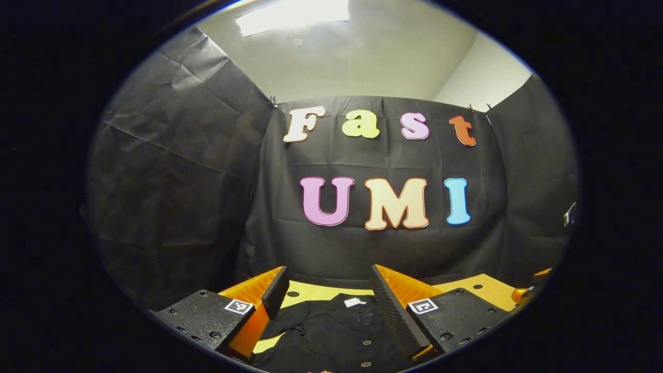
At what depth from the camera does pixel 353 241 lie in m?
0.787

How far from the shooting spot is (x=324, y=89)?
2.025 meters

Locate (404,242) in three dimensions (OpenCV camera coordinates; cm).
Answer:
(37.0, 30.6, 72.6)

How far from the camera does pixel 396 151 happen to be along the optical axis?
0.808 m

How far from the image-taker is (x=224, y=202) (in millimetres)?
701

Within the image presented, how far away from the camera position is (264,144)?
3.456ft

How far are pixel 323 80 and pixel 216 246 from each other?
7.958 ft

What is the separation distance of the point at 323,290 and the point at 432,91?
2655 millimetres

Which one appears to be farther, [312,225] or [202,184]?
[312,225]

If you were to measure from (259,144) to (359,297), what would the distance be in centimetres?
113.0

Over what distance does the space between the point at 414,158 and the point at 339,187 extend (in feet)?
1.430

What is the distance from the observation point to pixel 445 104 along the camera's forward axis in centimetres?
77.1

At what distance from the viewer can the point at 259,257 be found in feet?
2.826

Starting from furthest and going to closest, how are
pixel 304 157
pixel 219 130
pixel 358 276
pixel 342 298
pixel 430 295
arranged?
pixel 304 157 > pixel 358 276 > pixel 219 130 > pixel 342 298 > pixel 430 295

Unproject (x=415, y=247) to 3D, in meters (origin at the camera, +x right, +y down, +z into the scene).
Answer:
(0.427, 0.343, 0.707)

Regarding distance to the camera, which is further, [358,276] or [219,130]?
[358,276]

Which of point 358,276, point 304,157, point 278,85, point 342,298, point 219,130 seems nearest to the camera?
point 342,298

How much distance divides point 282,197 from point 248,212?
0.249 meters

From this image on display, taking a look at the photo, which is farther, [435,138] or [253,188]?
[253,188]

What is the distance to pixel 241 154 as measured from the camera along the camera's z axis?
828 mm

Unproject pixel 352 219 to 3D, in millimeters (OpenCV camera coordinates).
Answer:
(110, 177, 806)

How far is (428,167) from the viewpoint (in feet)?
2.454

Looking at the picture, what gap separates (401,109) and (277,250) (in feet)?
4.078
